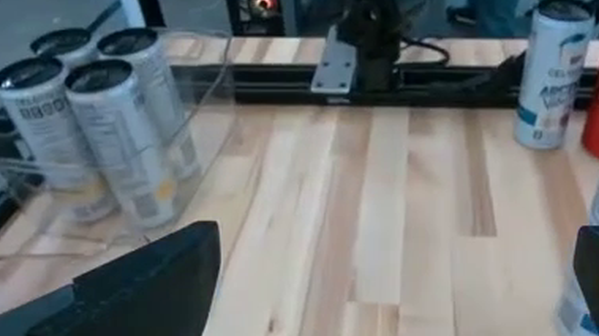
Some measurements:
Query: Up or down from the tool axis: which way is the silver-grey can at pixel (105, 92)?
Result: down
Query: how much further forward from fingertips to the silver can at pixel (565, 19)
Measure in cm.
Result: 40.7 cm
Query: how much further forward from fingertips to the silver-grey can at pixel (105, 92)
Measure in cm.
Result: 30.3 cm
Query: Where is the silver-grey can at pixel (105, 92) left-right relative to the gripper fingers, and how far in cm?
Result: 21.0 cm left
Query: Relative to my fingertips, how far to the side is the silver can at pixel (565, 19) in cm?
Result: 18.9 cm right
